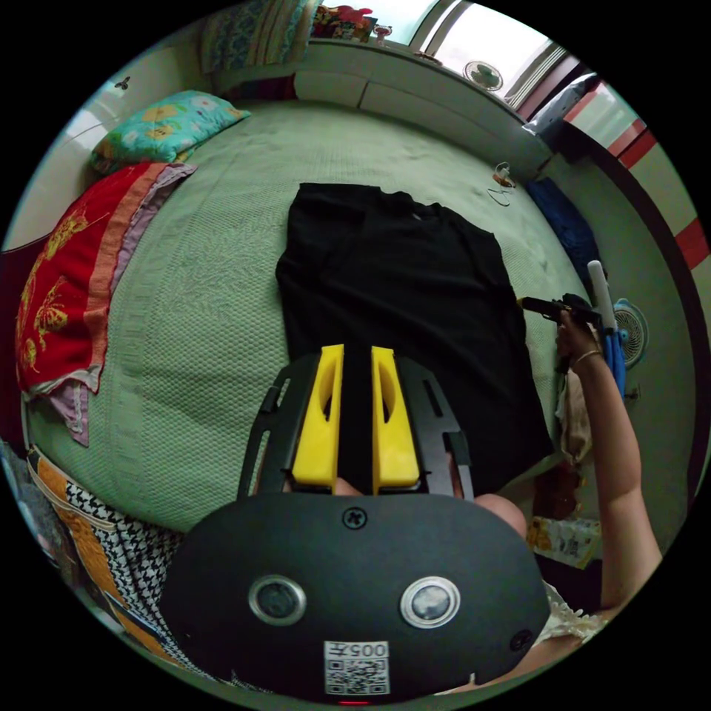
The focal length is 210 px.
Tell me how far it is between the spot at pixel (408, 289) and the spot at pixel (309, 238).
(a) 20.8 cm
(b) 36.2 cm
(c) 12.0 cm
(a) 20.8 cm

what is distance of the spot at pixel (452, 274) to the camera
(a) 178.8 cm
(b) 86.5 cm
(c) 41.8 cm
(c) 41.8 cm

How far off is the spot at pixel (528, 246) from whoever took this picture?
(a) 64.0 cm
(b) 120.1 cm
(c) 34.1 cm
(a) 64.0 cm

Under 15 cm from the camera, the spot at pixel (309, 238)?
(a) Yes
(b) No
(b) No

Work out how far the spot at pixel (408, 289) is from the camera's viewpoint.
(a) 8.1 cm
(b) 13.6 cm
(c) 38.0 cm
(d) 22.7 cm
(c) 38.0 cm

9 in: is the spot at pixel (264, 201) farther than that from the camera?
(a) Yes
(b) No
(a) Yes

